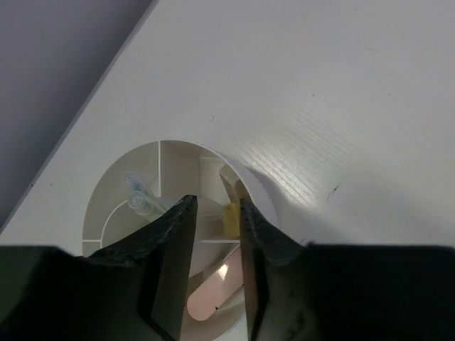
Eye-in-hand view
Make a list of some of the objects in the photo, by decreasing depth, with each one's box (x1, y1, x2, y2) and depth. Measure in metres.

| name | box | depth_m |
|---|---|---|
| white round desk organizer | [82, 141, 277, 341] | 0.222 |
| beige eraser | [219, 165, 250, 202] | 0.191 |

